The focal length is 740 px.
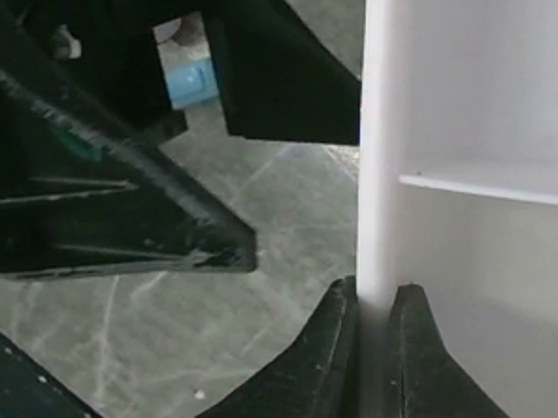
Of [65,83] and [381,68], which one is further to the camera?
[65,83]

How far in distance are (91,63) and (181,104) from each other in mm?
203

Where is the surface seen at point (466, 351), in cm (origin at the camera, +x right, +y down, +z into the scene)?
(4.0, 3.0, 15.3)

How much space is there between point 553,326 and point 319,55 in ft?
0.490

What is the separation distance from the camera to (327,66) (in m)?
0.271

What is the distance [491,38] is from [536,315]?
2.35 inches

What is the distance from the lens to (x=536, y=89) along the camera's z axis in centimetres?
14.4

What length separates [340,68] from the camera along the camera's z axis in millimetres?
271

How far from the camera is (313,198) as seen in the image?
0.447 m

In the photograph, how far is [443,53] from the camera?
0.137 metres

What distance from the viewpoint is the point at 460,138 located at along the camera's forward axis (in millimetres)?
144

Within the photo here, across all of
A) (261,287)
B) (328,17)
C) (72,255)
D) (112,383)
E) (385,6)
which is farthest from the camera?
(112,383)

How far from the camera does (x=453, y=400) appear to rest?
0.084 meters

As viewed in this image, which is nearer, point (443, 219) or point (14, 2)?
point (443, 219)

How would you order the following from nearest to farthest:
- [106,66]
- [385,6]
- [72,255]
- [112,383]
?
[385,6] < [72,255] < [106,66] < [112,383]

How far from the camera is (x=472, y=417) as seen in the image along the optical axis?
78 millimetres

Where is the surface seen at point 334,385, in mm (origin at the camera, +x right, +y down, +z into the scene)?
(7, 22, 92)

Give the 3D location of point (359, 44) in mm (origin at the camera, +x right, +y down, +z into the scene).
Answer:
(45, -92, 414)

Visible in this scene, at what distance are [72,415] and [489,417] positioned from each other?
1.831 ft

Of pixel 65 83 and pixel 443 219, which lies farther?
pixel 65 83

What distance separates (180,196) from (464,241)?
8.3 centimetres

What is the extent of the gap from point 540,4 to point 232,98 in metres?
0.174

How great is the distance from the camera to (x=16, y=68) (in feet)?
0.654
